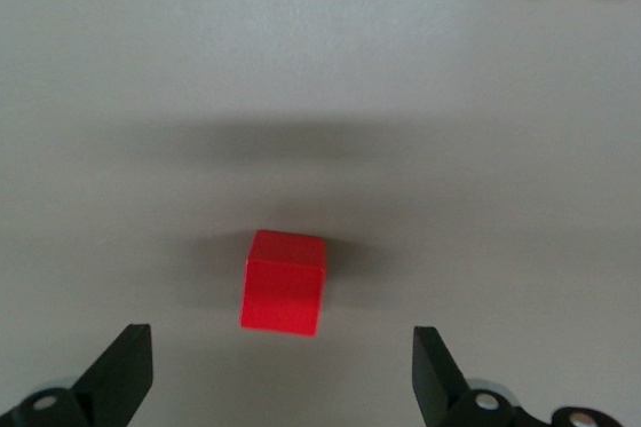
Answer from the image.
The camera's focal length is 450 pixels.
Only counting the approach direction, the red cube at pixel [284, 282] is forward of the fingertip plane by 11 cm.
